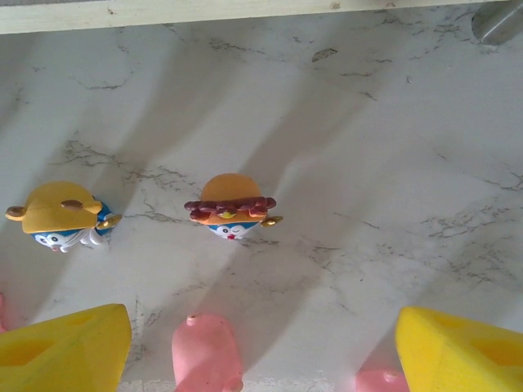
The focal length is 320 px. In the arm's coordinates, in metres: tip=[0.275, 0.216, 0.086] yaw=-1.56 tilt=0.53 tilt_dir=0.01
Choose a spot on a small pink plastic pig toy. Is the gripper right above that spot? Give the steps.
Small pink plastic pig toy: pixel (206, 355)
Going straight down, the gripper lands at: (264, 281)
Offset right in the image ≈ -0.025 m
Offset up in the image ≈ -0.029 m
Image right, in the arm's axes = (cos(yaw), sin(yaw)) = (cos(-1.56), sin(-1.56)) = (0.011, -1.000)
Image up, in the arm's axes = (-sin(yaw), cos(yaw)) = (1.000, 0.011)
Move = offset right × image right + offset up × image up = -0.025 × (0.011, -1.000) + (-0.029) × (1.000, 0.011) = (-0.029, 0.025) m
New position = tip + move = (0.275, 0.216) + (-0.029, 0.025) = (0.246, 0.241) m
Length of the move = √((-0.029)² + 0.025²) = 0.038 m
Lined up (within 0.02 m)? 0.038 ≥ 0.02, so no
